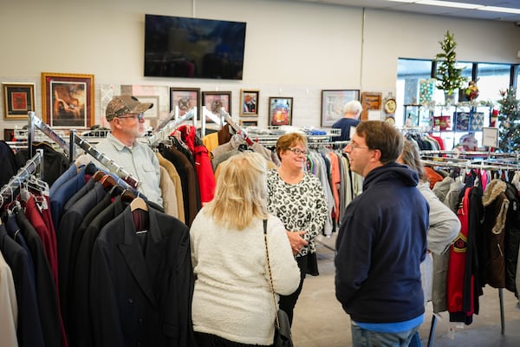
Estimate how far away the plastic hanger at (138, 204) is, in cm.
234.0
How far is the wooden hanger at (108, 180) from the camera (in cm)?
258.6
